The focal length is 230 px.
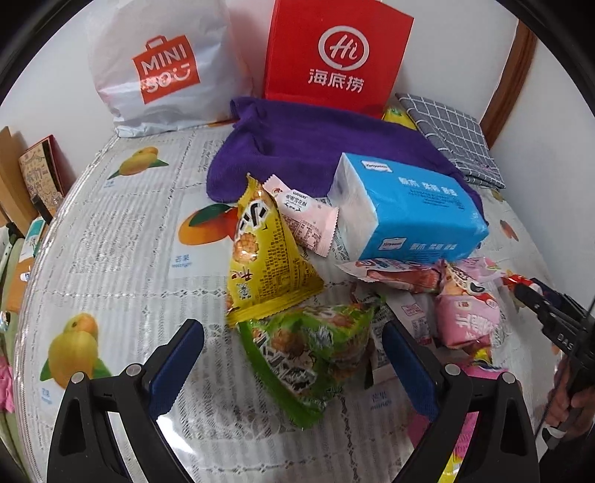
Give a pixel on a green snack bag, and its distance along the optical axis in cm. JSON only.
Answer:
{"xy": [309, 353], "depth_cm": 10.1}

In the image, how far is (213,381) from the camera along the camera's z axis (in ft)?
0.386

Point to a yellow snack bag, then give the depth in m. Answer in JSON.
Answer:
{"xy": [264, 256], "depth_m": 0.133}

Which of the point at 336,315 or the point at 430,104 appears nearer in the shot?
the point at 336,315

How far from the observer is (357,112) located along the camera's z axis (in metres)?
0.344

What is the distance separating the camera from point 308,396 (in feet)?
0.336

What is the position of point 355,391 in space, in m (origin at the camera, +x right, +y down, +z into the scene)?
(0.039, 0.084, 0.124)

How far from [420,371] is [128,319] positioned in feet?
0.574

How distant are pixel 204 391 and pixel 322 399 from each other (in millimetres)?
69

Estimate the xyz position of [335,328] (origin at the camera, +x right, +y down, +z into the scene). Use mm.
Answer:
(17, 29, 91)

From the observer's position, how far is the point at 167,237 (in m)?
0.173

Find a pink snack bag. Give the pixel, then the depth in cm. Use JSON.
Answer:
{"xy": [469, 320], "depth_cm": 11.2}

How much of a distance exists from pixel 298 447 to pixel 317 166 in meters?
0.226

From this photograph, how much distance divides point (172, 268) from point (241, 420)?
0.387ft

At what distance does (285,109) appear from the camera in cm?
31.9

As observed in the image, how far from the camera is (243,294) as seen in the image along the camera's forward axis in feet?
0.445

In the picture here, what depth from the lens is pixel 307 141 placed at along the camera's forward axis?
299mm

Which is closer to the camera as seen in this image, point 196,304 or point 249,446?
point 249,446

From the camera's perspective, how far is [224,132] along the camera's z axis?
0.946 feet

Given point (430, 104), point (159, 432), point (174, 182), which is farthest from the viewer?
point (430, 104)
